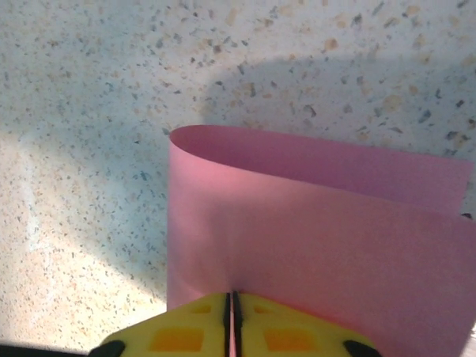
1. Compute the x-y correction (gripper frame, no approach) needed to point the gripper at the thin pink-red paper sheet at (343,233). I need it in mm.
right 24 and up 35
